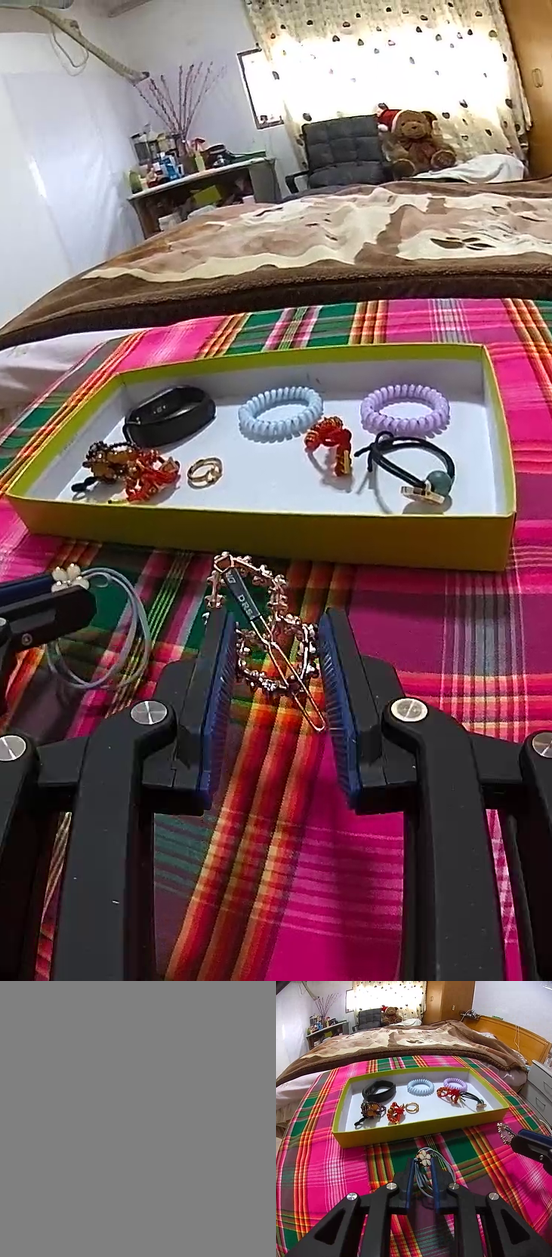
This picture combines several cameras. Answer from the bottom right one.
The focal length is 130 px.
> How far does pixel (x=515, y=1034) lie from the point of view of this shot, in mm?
850 mm
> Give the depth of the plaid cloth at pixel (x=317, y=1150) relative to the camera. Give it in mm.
153 mm
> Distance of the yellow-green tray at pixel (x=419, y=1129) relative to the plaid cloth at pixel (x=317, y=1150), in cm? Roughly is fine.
16 cm
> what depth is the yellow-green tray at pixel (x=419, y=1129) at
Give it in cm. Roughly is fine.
17 cm
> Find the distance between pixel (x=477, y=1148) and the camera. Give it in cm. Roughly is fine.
17 cm
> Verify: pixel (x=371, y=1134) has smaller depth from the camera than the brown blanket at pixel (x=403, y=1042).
yes
